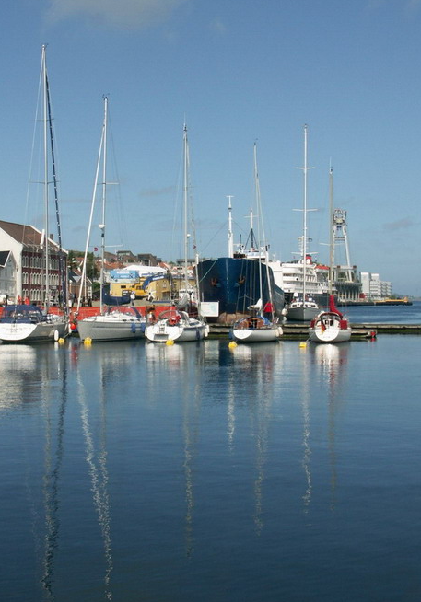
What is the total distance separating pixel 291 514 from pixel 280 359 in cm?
4402

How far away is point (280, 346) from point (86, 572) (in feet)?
205

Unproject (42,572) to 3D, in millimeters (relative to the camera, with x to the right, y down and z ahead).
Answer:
(-2804, 4540, 13772)

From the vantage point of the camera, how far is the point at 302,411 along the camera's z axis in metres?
33.3

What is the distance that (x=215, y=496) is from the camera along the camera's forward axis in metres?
18.8

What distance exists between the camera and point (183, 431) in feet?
92.8

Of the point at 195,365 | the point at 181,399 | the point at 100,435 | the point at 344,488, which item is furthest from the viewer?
the point at 195,365

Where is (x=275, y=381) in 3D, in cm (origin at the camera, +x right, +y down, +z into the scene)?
(358, 442, 4525)

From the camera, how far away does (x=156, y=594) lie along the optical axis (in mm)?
12821

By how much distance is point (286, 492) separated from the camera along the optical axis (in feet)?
63.0

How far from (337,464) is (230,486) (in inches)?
159

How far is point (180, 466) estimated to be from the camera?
22237 mm

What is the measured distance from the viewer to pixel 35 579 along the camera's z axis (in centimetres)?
1344

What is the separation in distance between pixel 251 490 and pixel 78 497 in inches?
159

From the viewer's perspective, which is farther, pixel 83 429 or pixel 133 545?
pixel 83 429

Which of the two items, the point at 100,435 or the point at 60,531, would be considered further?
the point at 100,435

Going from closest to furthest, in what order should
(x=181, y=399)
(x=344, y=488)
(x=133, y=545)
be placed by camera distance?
1. (x=133, y=545)
2. (x=344, y=488)
3. (x=181, y=399)

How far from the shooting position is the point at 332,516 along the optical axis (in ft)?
56.2

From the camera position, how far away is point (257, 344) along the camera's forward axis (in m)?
77.7

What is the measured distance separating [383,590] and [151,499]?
689 cm

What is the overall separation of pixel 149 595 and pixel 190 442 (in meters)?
13.3

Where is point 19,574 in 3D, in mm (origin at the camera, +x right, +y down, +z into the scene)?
(-3164, 4550, 13658)

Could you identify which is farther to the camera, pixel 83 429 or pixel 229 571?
pixel 83 429
